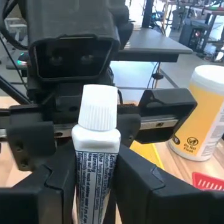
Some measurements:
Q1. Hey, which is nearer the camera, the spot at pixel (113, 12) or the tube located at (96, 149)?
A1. The tube located at (96, 149)

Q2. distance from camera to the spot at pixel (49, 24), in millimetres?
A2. 104 millimetres

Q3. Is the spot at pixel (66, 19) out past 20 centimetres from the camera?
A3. Nope

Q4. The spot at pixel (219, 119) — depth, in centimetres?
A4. 47.4 centimetres

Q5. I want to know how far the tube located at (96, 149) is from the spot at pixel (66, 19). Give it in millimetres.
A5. 71 millimetres

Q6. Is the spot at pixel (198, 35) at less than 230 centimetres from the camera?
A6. Nope

